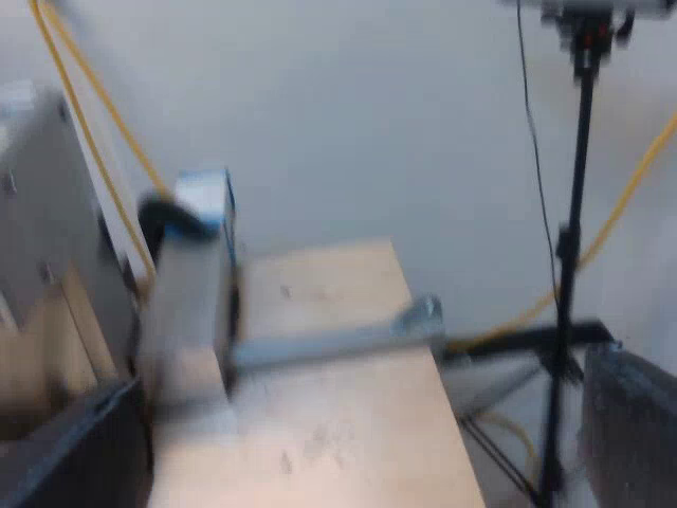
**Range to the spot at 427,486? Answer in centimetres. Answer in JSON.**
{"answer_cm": 56}

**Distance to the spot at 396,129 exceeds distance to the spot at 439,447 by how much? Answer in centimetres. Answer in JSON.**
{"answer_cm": 71}

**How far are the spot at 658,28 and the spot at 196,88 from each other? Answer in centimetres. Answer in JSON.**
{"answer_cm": 88}

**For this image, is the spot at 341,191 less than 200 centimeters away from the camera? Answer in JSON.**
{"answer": true}

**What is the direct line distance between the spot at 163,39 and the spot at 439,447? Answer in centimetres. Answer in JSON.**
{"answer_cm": 97}

